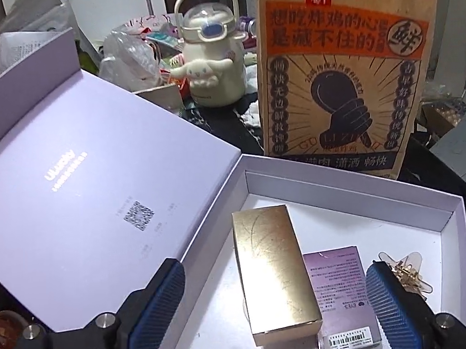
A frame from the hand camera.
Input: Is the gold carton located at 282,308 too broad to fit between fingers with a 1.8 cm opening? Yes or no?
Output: yes
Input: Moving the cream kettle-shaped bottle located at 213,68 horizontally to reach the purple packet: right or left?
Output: right
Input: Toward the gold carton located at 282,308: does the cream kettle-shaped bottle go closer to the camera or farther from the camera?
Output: closer
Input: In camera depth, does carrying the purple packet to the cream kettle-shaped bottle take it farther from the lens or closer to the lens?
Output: farther
